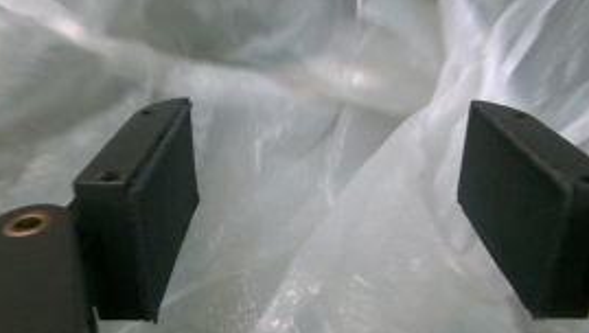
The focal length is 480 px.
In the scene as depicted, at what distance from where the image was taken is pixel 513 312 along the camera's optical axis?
26.0cm

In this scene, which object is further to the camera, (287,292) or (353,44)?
(353,44)

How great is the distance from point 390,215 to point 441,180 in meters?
0.04

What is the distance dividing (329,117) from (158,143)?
0.23 metres

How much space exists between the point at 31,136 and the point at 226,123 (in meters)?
0.13

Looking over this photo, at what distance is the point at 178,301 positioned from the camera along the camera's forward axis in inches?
11.21

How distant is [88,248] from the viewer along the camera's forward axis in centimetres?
7.6

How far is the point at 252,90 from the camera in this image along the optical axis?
31.6 cm

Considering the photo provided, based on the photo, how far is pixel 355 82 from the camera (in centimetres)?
31.4

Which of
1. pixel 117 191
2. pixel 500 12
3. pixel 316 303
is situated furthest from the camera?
pixel 500 12

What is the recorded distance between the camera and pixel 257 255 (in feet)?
0.95

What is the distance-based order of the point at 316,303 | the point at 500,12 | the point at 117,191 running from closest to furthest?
1. the point at 117,191
2. the point at 316,303
3. the point at 500,12

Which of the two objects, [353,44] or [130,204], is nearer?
[130,204]

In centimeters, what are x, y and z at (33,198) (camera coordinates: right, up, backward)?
(-16.9, -2.0, -31.0)

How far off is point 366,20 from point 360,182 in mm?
116

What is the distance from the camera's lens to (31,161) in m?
0.32

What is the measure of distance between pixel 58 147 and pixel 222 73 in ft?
0.39

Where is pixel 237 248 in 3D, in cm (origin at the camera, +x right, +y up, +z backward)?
(-3.4, -5.0, -29.1)

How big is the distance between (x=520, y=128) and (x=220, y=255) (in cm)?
22.5

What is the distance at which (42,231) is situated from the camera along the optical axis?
0.07 m

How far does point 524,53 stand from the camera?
297 mm

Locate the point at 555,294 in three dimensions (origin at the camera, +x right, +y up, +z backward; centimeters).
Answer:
(4.4, -2.2, -8.1)

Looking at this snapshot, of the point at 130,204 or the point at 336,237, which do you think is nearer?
the point at 130,204
